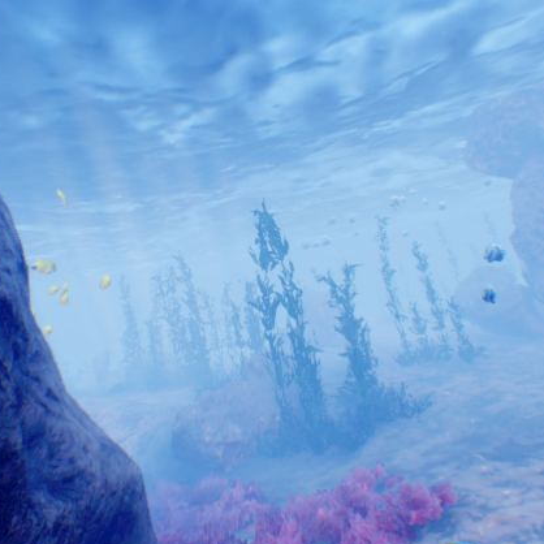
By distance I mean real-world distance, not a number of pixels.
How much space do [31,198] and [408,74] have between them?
21909 millimetres

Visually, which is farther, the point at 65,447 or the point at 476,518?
the point at 476,518

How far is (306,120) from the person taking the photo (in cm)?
2091

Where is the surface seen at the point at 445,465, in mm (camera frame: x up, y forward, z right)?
(-4355, 10320, 3947)

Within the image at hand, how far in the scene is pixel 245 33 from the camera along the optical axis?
13056 millimetres

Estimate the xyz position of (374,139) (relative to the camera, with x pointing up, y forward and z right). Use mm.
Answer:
(8437, 25879, 6384)

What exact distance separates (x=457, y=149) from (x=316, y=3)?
75.5 feet

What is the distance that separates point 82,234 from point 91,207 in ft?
26.2

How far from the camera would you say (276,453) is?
1551 centimetres

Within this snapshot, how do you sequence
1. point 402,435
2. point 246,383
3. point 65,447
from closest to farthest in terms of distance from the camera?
1. point 65,447
2. point 402,435
3. point 246,383

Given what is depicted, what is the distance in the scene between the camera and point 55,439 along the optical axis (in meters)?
5.04

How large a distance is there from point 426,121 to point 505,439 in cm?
1936

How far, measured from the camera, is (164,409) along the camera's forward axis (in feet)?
68.6

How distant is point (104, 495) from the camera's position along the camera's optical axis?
508cm

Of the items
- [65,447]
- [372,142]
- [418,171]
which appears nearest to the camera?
[65,447]

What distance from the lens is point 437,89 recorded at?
2037cm

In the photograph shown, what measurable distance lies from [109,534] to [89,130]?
1654cm

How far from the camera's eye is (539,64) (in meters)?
19.9

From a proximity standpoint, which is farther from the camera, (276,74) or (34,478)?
(276,74)

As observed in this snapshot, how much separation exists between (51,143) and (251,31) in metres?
10.7

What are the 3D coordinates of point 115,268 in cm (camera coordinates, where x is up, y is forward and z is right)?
(68, 5666, -2177)

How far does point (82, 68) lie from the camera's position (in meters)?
13.1
